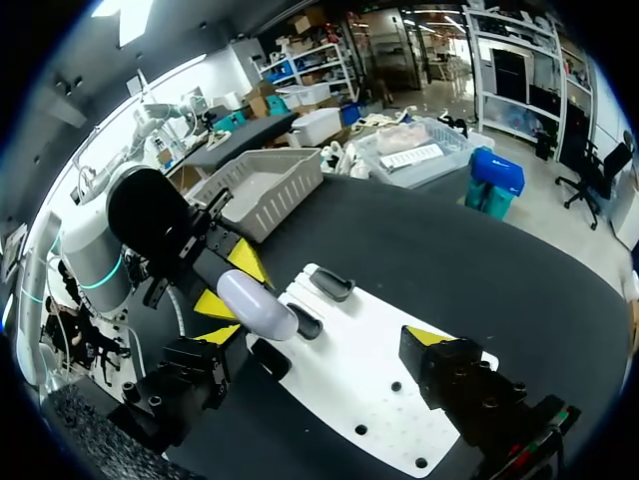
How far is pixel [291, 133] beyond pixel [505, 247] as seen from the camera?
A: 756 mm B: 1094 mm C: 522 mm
B
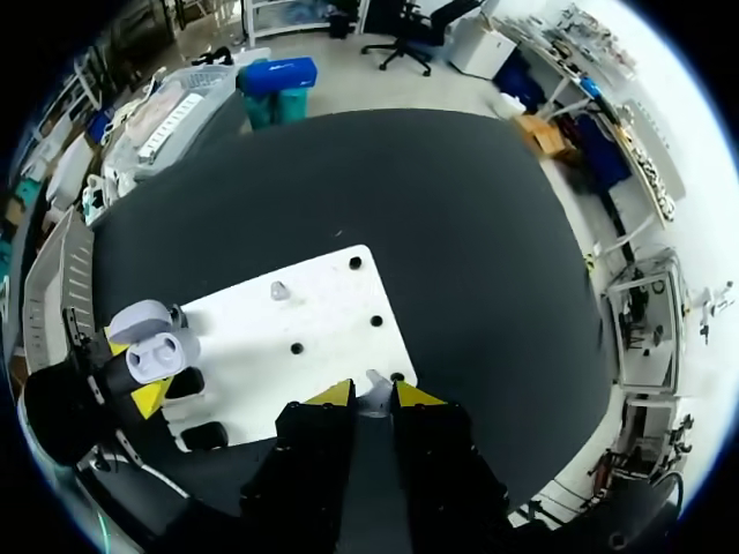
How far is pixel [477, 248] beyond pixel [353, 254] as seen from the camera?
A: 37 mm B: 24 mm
A
